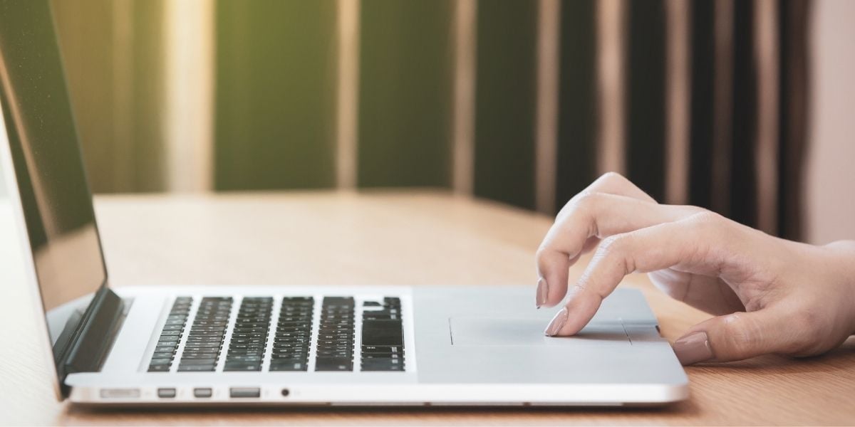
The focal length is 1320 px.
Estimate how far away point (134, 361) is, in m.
0.50
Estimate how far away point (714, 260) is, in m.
0.54
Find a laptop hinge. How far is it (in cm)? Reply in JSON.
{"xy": [91, 336], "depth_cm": 52.5}
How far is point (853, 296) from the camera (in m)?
0.55
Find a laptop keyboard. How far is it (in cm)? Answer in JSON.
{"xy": [283, 334], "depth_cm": 52.9}
